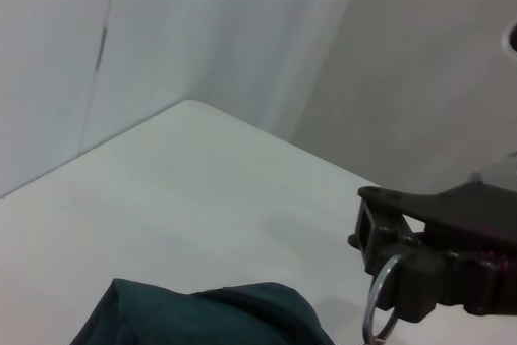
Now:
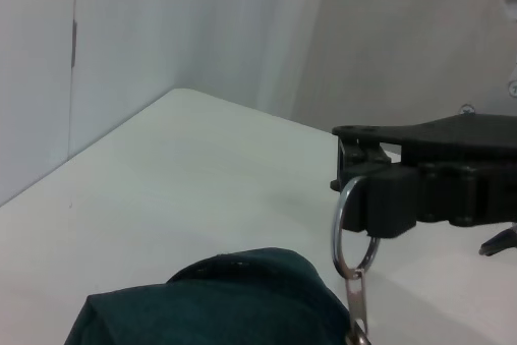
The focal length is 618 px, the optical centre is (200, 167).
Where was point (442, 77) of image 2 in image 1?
[445, 121]
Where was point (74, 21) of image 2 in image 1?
[105, 28]
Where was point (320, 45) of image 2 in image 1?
[330, 72]
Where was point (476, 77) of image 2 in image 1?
[478, 125]
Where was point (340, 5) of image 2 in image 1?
[356, 36]
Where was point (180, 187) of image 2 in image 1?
[181, 199]
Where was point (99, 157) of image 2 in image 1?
[106, 158]
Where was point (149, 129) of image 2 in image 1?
[157, 137]
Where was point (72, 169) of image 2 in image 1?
[80, 167]
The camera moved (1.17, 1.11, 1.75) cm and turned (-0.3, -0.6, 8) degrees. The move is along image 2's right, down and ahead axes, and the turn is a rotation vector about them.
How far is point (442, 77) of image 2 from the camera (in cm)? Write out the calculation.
Match in image 1: (445, 121)
Lens distortion: small
With the camera's turn undone = (445, 121) rotated by (0.3, 0.6, -8) degrees = (444, 83)
Disparity in y = 83 - 77 = 6 px, too small to triangulate
Depth ≈ 145.0 cm
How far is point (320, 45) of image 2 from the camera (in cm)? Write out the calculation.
Match in image 1: (330, 72)
Lens distortion: small
With the camera's turn undone = (330, 72) rotated by (0.3, 0.6, -8) degrees = (322, 51)
Disparity in y = 51 - 45 = 6 px, too small to triangulate
Depth ≈ 147.0 cm
